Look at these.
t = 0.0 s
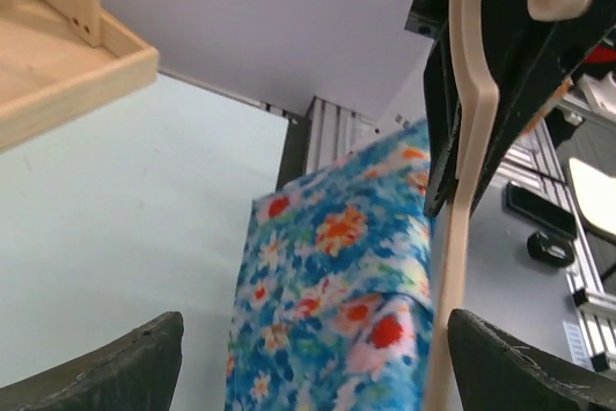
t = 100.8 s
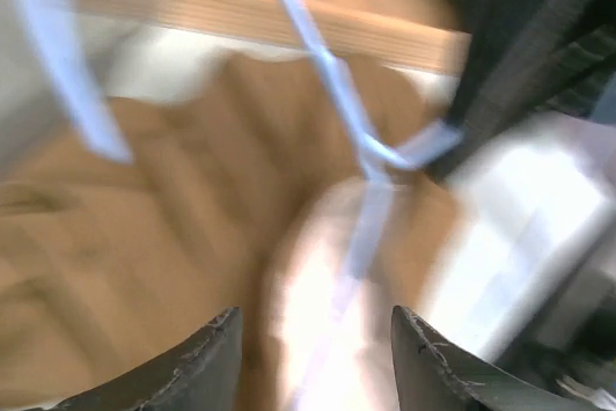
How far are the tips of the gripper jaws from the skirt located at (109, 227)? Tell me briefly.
The distance separating the skirt located at (109, 227) from the fingertips is 217 mm.
